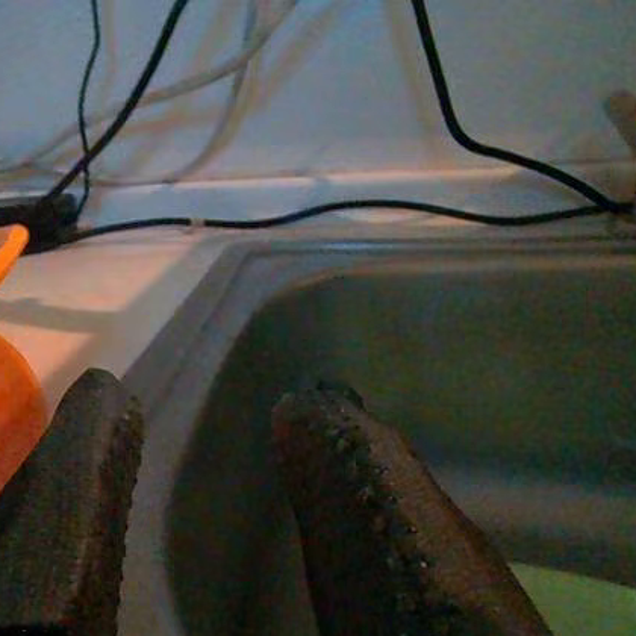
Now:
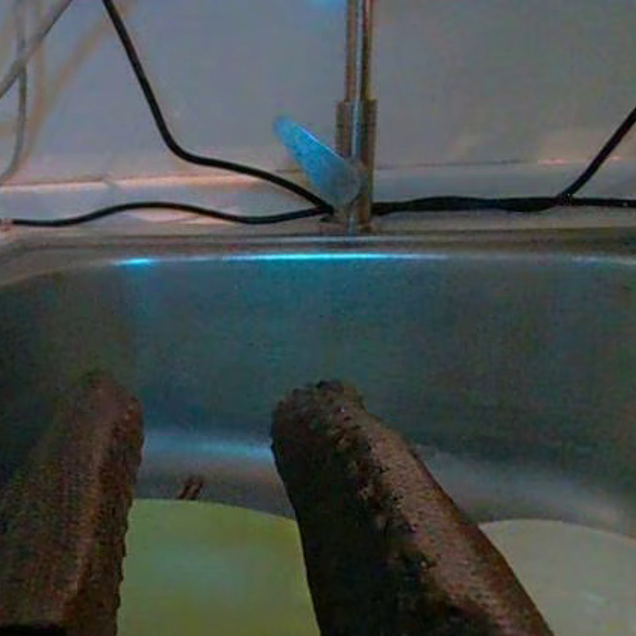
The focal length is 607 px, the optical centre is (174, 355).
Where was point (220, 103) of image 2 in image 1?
[477, 87]
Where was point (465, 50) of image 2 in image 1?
out of view
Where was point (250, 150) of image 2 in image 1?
[506, 141]
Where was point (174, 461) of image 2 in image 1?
hidden
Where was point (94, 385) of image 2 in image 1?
on the gripper
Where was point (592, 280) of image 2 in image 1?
out of view
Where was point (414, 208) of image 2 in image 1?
out of view
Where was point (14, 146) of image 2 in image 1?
[207, 136]
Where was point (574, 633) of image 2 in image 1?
out of view
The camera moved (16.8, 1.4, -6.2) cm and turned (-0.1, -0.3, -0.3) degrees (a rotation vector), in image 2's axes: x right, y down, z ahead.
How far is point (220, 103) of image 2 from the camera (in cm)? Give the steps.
Same point in image 1: (477, 87)
Lens distortion: small
With the camera's turn undone = (477, 87) rotated by (0.1, 0.3, 0.3) degrees = (483, 87)
Parallax in x = 483 - 220 = 263 px
Pixels from centre = 483 - 174 = 309 px
Depth = (focal length * move right - pixels from centre * move ahead) / parallax = (607 * 16.8 - 309 * (-6.2)) / 263 = (10197.6 - (-1915.8)) / 263 = 12113.4 / 263 = 46.1 cm
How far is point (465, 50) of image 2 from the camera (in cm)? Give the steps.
Same point in image 1: out of view, so can't triangulate
Depth ~ 41.4 cm
